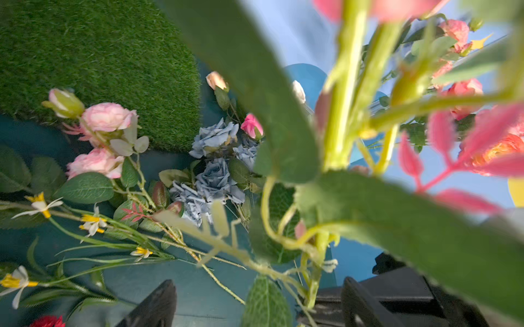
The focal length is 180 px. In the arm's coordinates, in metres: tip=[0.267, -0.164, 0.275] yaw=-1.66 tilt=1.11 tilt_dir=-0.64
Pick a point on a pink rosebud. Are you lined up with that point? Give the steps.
Pink rosebud: pixel (99, 161)
Spot straight below the gripper: (126, 268)
Gap right in the image ≈ -0.068 m
Gap up in the image ≈ 0.113 m
Image right, in the arm's axes = (cos(yaw), sin(yaw)) = (cos(-1.66), sin(-1.66)) = (-0.089, -0.996)
Image up, in the arm's axes = (-sin(yaw), cos(yaw)) = (0.996, -0.089)
Move = gap right · image right + gap up · image up = -0.068 · (-0.089, -0.996) + 0.113 · (0.996, -0.089) = (0.119, 0.058) m
New position = tip + move = (0.267, -0.164) + (0.119, 0.058) = (0.386, -0.106) m
Distance to move = √(0.119² + 0.058²) = 0.132 m
Lined up (within 0.02 m)? 0.132 ≥ 0.02, so no
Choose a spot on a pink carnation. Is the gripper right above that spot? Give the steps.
Pink carnation: pixel (106, 117)
Spot straight below the gripper: (126, 268)
Gap right in the image ≈ -0.076 m
Gap up in the image ≈ 0.161 m
Image right, in the arm's axes = (cos(yaw), sin(yaw)) = (cos(-1.66), sin(-1.66)) = (-0.089, -0.996)
Image up, in the arm's axes = (-sin(yaw), cos(yaw)) = (0.996, -0.089)
Move = gap right · image right + gap up · image up = -0.076 · (-0.089, -0.996) + 0.161 · (0.996, -0.089) = (0.167, 0.061) m
New position = tip + move = (0.267, -0.164) + (0.167, 0.061) = (0.434, -0.103) m
Distance to move = √(0.167² + 0.061²) = 0.178 m
Lined up (within 0.02 m)? 0.178 ≥ 0.02, so no
